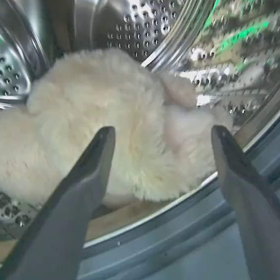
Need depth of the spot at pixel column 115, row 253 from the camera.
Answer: Approximately 17.2 cm.
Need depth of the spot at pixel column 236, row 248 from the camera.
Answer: Approximately 14.4 cm.
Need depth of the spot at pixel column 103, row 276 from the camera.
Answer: Approximately 16.4 cm.
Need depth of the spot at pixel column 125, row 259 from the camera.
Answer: Approximately 16.8 cm.
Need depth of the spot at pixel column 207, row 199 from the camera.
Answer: Approximately 17.1 cm.
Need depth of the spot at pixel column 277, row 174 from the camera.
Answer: Approximately 14.7 cm.
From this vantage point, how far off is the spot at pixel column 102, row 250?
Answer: The depth is 17.3 cm.
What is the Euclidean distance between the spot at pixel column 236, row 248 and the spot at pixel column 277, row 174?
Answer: roughly 5.1 cm
